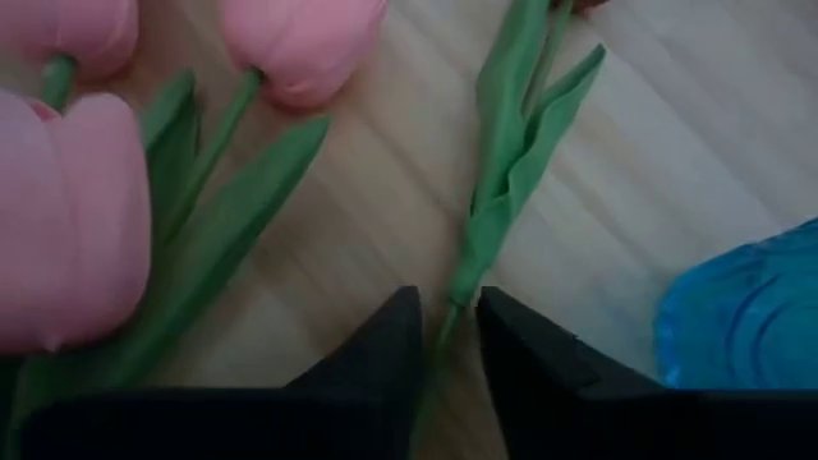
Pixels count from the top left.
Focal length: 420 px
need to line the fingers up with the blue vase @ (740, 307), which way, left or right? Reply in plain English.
The blue vase @ (740, 307) is positioned to the gripper's right.
